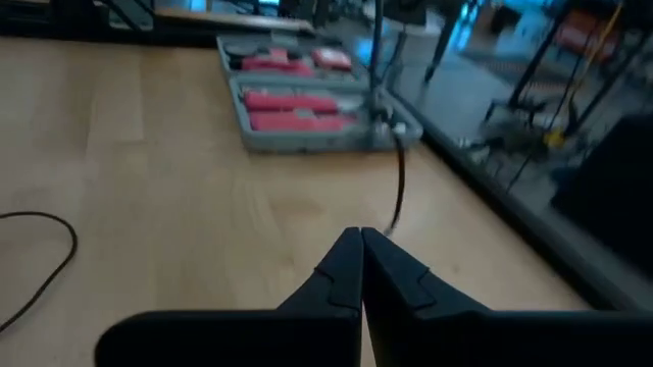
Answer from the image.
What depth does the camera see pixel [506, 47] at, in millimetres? about 4004mm
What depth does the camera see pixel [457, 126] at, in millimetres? about 2346mm
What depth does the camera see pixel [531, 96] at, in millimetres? about 2794mm
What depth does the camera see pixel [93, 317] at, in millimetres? about 179mm
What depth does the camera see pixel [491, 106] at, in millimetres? about 2675mm
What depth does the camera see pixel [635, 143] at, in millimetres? about 1439mm
